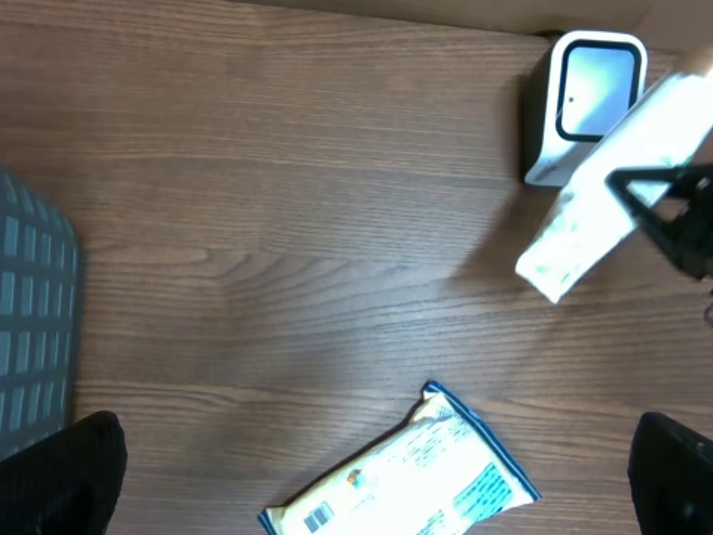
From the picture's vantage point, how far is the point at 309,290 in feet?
1.49

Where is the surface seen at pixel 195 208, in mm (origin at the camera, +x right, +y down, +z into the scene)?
(-150, -55, 455)

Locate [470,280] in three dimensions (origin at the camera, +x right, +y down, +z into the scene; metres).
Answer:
(0.110, 0.012, 0.465)

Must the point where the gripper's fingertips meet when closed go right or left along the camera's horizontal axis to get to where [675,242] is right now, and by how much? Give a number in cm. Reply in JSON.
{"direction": "right", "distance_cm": 20.2}

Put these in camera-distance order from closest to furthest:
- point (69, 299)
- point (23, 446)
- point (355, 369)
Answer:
point (23, 446) → point (69, 299) → point (355, 369)

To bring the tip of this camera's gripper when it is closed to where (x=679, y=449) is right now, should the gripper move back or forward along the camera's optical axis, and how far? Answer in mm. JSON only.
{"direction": "back", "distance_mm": 18}

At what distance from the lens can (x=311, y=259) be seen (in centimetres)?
45.7

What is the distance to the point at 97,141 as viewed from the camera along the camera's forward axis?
1.499 feet

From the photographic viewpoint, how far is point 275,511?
41.4 centimetres

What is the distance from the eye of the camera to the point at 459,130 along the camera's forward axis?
1.589 ft

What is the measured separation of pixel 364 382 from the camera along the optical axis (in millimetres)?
445

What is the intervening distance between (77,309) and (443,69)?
41.4 cm

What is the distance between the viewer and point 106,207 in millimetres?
450

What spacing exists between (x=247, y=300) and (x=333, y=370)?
10.2 cm

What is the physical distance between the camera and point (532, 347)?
0.46 metres

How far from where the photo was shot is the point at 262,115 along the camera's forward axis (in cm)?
47.2

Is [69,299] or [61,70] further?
[61,70]

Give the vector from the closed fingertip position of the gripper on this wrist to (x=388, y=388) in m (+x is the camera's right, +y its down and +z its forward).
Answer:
(0.028, 0.078, 0.351)

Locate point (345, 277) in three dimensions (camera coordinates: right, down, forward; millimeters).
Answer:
(-10, 9, 457)

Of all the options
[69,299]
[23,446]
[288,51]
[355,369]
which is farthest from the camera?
[288,51]

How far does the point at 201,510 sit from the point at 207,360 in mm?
129

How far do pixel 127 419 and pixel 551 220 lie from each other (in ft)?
1.29

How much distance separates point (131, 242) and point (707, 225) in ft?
1.48

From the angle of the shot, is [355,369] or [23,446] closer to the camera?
[23,446]

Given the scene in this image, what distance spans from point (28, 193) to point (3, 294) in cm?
8.2

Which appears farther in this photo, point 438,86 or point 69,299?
point 438,86

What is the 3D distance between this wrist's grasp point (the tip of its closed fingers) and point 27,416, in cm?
32.2
